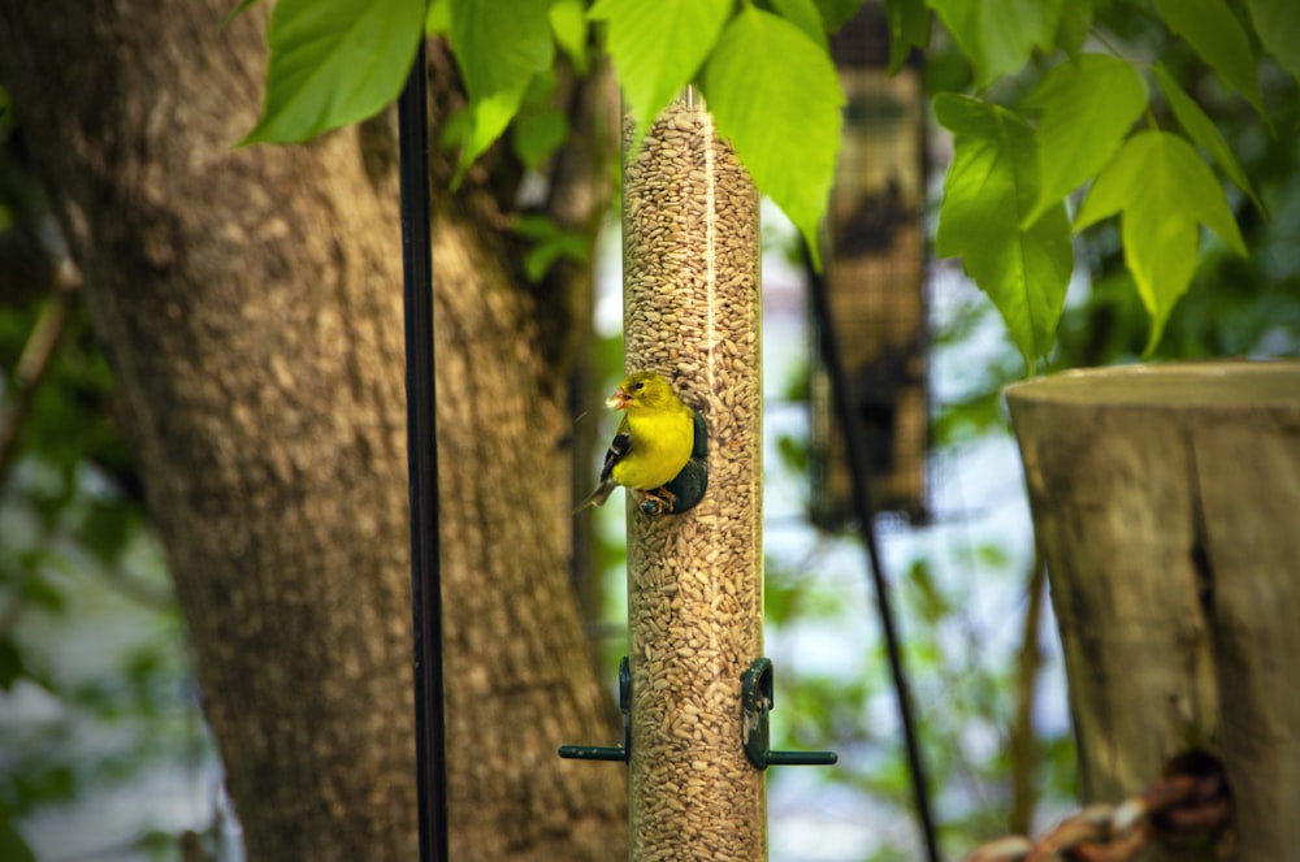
I'm checking: the spot at column 723, row 666 further than 600 mm from the camera? (Y/N)
Y.
distance from the goldfinch at column 645, row 440 to the green leaf at column 1000, row 217 (millimeters)? Roughly is fine.
214 mm.
Depth estimate for the goldfinch at column 645, row 440, please. Use millimeters. Roughly is fine.
1028 mm.
is the green leaf at column 1000, row 217 nearer to camera compared to the spot at column 339, row 180
(Y/N)
Y.
how far the spot at column 313, row 291 from the spot at column 723, row 666
Use millimeters. Roughly is fine.
365 mm.
How far is the spot at column 339, row 180 away from the spot at column 183, row 382 (millimeters)? Roughly is fine.
154 mm.
Find the depth of the spot at column 183, row 382. Use millimeters. Roughly is fine.
1259 mm.
